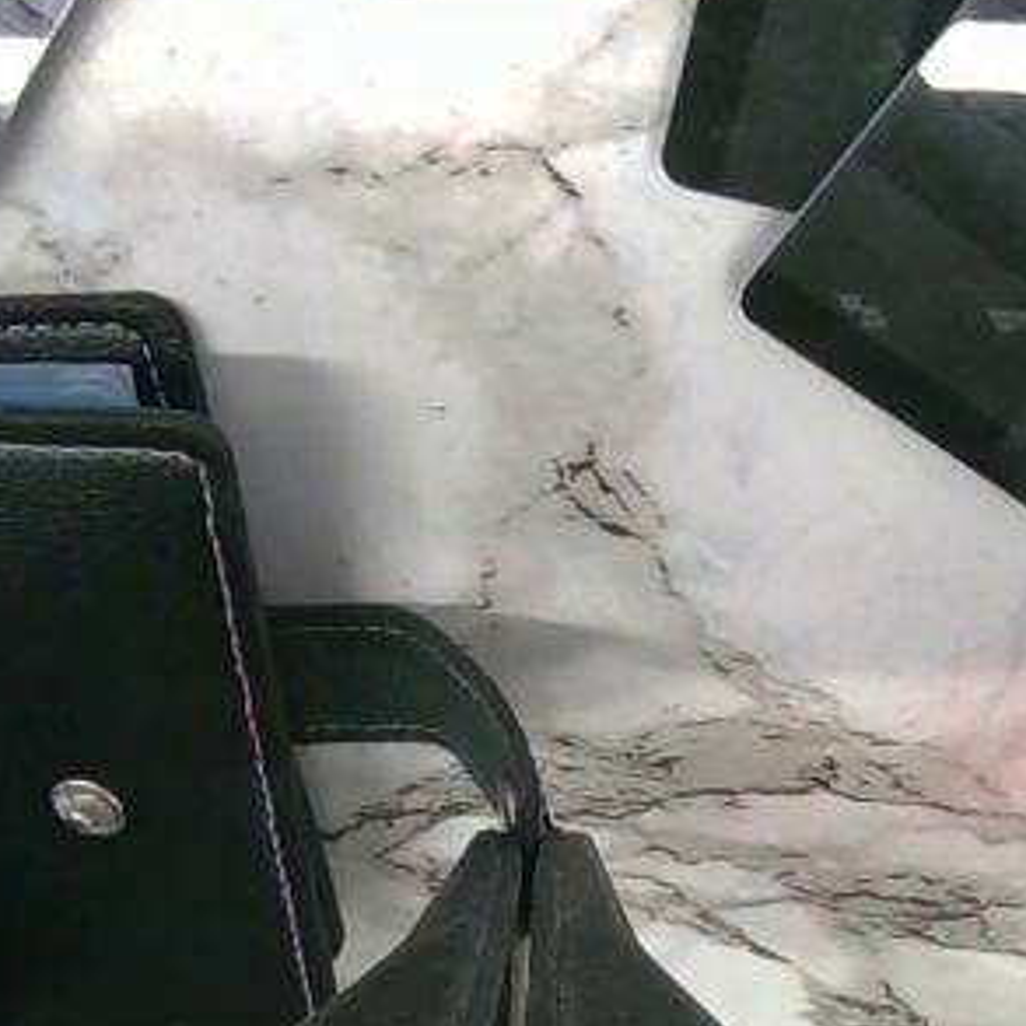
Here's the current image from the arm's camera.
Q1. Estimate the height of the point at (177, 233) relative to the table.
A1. Approximately 0.000 m.

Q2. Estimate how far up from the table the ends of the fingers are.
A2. Approximately 0.030 m.

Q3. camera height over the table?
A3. Approximately 0.131 m.

